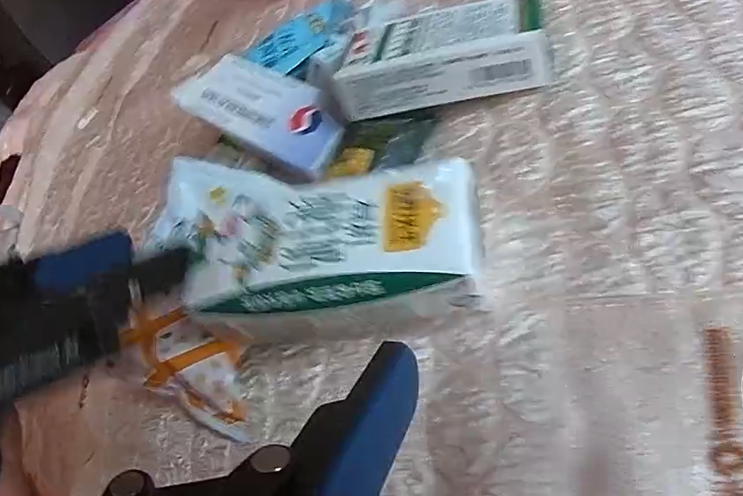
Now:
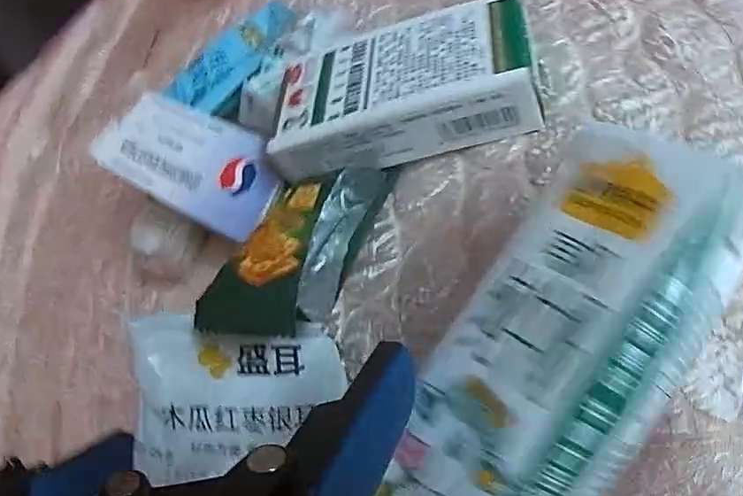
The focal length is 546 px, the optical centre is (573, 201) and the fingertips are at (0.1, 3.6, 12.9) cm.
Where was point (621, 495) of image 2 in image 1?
[593, 342]
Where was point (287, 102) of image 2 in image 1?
[351, 53]
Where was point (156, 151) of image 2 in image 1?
[234, 99]
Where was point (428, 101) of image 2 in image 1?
[465, 48]
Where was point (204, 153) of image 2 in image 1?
[279, 102]
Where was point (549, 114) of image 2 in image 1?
[558, 82]
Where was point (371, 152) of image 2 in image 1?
[416, 90]
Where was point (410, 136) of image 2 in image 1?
[447, 78]
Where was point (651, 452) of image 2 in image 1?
[618, 308]
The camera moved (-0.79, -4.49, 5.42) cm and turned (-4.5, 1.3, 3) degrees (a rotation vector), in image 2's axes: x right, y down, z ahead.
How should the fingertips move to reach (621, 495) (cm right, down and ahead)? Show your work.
Match in image 1: (593, 342)
Lens distortion: too large to triangulate
Depth: about 12.9 cm
Right of the camera: about 1.3 cm
Down from the camera: about 7.8 cm
Offset = (right, down, depth) - fingertips = (1.3, 7.8, 12.9) - (0.1, 3.6, 12.9) = (1.2, 4.2, 0.0) cm
Between the fingers? no
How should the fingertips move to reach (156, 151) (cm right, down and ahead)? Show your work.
Match in image 1: (234, 99)
Lens distortion: too large to triangulate
Depth: about 19.5 cm
Right of the camera: about -19.2 cm
Down from the camera: about -2.3 cm
Offset = (right, down, depth) - fingertips = (-19.2, -2.3, 19.5) - (0.1, 3.6, 12.9) = (-19.3, -5.9, 6.6) cm
Between the fingers? no
